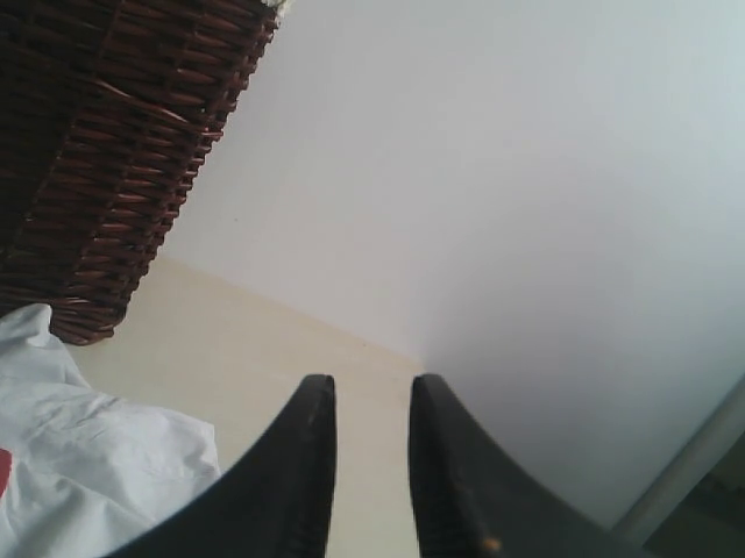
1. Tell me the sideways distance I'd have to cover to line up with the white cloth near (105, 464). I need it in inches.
6.7 left
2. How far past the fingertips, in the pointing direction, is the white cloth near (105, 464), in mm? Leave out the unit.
202
